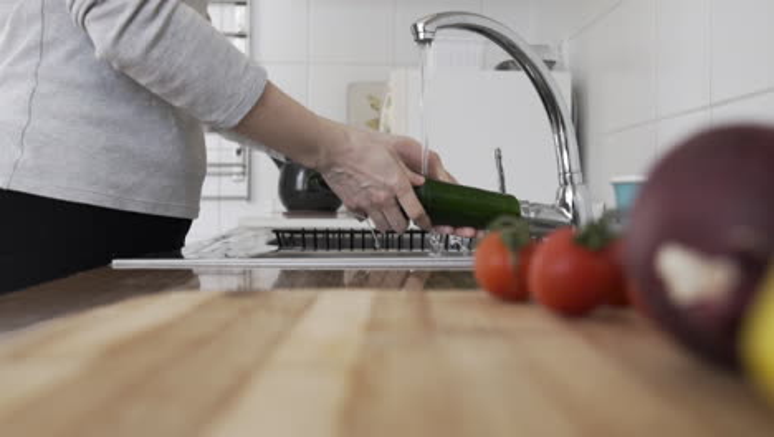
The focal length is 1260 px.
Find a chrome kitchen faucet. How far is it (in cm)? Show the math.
Location: (554, 110)
Opposite edges: (472, 14), (587, 220)
Size in the image = √((587 - 472)² + (220 - 14)²) = 236 px
True size ≈ 28.0 cm
Distance = focal length × true size / size in the image = 1260 × 28.0 / 236 = 149.5 cm
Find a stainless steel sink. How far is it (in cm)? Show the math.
Location: (318, 252)
Opposite edges: (113, 262), (470, 252)
Size in the image = √((470 - 113)² + (262 - 252)²) = 357 px
True size ≈ 43.6 cm
Distance = focal length × true size / size in the image = 1260 × 43.6 / 357 = 153.9 cm
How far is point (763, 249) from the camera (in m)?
0.719
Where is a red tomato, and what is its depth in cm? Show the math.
Location: (569, 275)
Opposite edges: (535, 252), (606, 298)
Size in the image = √((606 - 535)² + (298 - 252)²) = 85 px
True size ≈ 5.9 cm
Distance = focal length × true size / size in the image = 1260 × 5.9 / 85 = 87.5 cm
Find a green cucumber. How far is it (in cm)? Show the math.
Location: (463, 204)
Opposite edges: (419, 199), (520, 211)
Size in the image = √((520 - 419)² + (211 - 199)²) = 102 px
True size ≈ 11.4 cm
Distance = focal length × true size / size in the image = 1260 × 11.4 / 102 = 140.8 cm
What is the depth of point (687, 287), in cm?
73.9
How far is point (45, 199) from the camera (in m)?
1.329
